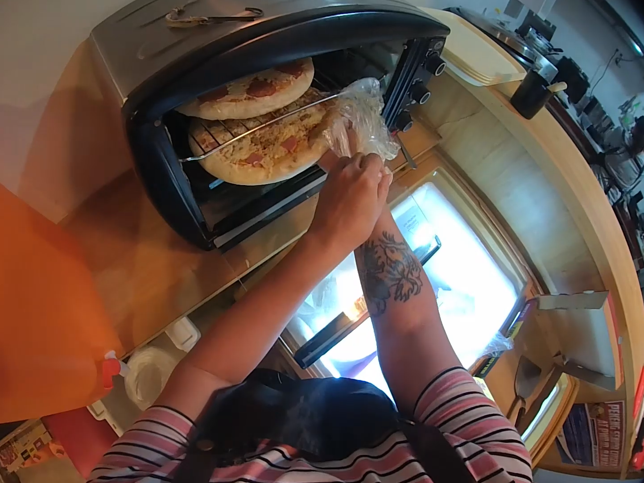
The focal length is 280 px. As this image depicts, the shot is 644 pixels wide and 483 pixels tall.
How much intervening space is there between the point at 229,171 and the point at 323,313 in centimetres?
38.5

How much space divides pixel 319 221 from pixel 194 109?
0.214 metres

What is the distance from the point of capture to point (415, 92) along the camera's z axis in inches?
16.09

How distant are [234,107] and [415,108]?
0.564 metres

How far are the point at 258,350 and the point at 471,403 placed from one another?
22.5 centimetres

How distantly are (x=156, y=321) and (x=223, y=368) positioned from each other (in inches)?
8.43

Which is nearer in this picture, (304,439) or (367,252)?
(304,439)

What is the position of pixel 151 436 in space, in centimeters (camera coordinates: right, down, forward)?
(-13.9, 16.7, 15.5)

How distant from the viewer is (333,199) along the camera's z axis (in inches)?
10.91

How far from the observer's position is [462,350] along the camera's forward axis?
2.430ft

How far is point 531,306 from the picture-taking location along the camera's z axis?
53.3cm

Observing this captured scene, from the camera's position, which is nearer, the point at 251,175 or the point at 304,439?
the point at 304,439

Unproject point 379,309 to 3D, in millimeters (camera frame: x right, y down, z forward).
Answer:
(68, 77, 309)

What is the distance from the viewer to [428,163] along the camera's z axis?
2.266ft

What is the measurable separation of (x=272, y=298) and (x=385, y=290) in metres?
0.127

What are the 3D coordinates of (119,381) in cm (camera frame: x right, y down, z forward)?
(-52.9, 37.4, 51.4)

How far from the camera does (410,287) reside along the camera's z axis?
0.974ft

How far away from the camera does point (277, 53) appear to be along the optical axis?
17.8cm

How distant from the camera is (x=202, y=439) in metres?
0.173

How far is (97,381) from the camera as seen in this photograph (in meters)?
0.258
